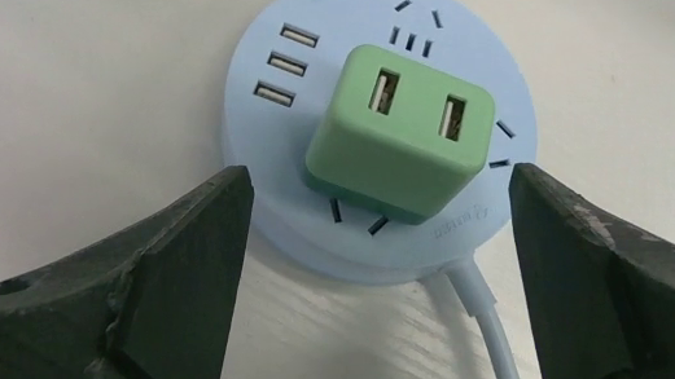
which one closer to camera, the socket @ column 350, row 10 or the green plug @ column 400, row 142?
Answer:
The green plug
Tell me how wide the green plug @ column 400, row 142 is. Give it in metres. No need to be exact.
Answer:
0.04m
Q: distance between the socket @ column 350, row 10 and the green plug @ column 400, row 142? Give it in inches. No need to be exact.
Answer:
3in
